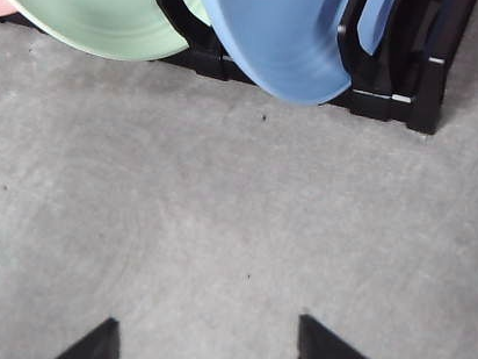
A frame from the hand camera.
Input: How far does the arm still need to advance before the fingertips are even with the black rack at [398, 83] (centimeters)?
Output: 21 centimeters more.
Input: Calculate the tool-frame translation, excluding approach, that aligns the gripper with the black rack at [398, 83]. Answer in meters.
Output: You'd move 0.11 meters right and 0.03 meters up.
